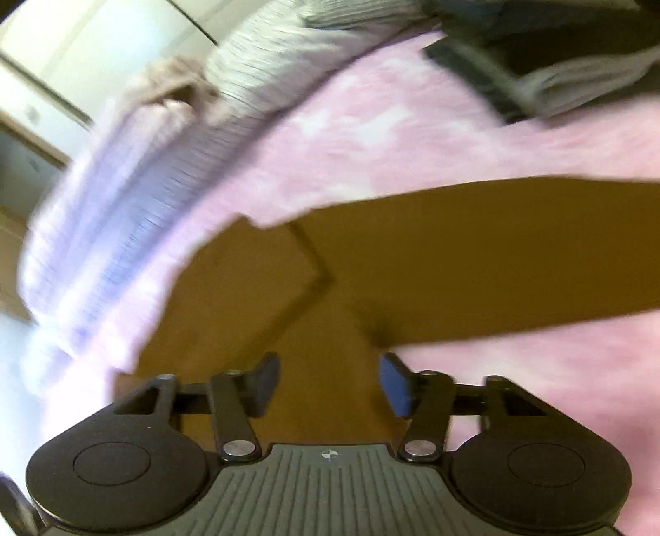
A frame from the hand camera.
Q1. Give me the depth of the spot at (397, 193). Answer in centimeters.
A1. About 25.3 centimeters from the camera.

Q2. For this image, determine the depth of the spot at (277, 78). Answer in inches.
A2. It's 17.1 inches away.

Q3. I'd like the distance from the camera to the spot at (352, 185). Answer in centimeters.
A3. The depth is 29.6 centimeters.

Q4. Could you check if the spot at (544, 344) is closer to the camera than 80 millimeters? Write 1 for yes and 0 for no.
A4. 0

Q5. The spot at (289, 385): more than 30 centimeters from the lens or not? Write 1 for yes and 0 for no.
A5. 0

